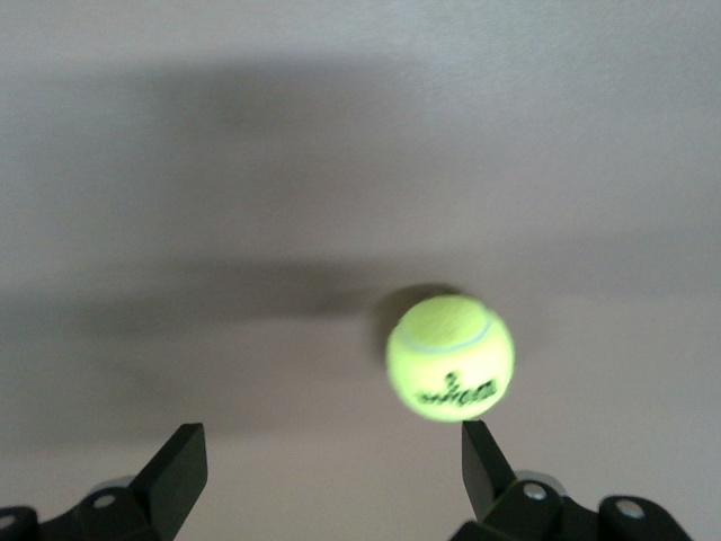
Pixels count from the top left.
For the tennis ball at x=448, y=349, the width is 2.5 inches.
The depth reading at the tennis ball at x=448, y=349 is 8.3 inches.
